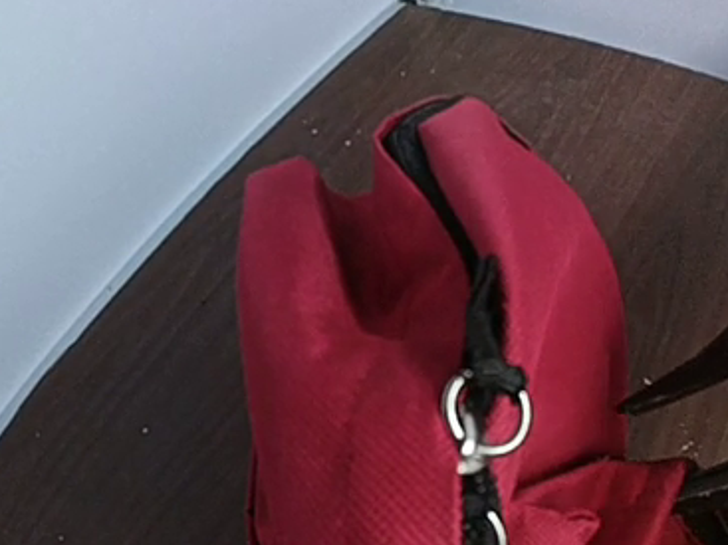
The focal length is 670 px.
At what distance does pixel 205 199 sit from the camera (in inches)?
26.08

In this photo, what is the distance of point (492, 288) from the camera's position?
0.360 ft

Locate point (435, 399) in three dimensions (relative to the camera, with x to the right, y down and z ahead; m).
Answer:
(0.010, 0.017, 0.089)

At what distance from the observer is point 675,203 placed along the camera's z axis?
1.770ft

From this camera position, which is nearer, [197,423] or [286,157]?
[197,423]

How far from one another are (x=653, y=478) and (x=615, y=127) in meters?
0.493

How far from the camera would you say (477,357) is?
0.310 feet

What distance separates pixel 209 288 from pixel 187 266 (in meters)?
0.041

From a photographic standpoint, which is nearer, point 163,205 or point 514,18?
point 163,205

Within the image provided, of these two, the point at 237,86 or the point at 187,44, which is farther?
the point at 237,86

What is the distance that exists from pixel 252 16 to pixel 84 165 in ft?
0.797

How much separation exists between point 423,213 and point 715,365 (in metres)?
0.107

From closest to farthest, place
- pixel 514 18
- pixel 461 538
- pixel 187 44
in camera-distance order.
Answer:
pixel 461 538 < pixel 187 44 < pixel 514 18

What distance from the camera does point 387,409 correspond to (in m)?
0.090

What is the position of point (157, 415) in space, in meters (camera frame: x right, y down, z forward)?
(-0.166, 0.112, 0.510)

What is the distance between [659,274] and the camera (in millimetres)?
497

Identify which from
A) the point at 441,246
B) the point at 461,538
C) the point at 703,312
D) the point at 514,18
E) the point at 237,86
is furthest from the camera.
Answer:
the point at 514,18

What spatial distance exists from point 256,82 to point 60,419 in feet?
1.338

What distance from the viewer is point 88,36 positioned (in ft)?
1.724

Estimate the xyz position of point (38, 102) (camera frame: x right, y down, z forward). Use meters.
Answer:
(-0.272, -0.149, 0.508)

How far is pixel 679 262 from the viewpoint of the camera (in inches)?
19.69

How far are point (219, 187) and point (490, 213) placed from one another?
0.577 metres

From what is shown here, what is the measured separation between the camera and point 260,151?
69.3 cm
